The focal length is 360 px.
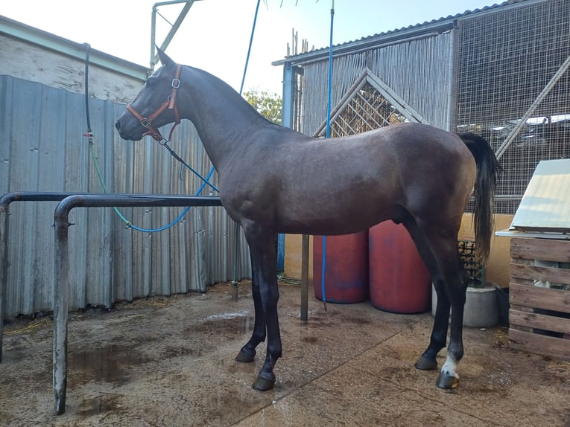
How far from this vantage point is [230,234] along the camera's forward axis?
15.6 feet

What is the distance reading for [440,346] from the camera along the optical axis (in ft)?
7.70

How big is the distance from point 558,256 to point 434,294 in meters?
1.03

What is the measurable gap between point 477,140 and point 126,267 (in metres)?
3.37

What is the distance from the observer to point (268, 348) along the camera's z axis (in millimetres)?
2115

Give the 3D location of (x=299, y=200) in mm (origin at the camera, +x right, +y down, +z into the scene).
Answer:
(83, -76, 2115)

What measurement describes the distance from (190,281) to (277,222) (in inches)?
95.1

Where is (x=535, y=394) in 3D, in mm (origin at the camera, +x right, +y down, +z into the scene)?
(1373, 995, 1979)

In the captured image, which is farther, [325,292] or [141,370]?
[325,292]

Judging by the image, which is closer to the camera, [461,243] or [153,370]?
[153,370]

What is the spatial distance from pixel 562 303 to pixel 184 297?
3450 mm

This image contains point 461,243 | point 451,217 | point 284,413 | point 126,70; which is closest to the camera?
point 284,413

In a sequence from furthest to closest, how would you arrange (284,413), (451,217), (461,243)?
(461,243)
(451,217)
(284,413)

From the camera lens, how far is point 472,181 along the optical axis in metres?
2.16

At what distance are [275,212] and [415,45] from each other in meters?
3.34

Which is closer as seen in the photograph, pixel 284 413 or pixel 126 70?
pixel 284 413

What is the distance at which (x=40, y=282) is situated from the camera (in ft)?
10.4

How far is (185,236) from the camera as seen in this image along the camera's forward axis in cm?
421

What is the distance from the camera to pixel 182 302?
12.7 ft

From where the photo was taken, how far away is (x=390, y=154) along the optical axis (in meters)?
2.05

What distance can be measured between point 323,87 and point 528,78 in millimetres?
2385

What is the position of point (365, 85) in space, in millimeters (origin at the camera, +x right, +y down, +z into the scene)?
(1053, -1671, 4720)

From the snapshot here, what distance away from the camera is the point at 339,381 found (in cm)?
211
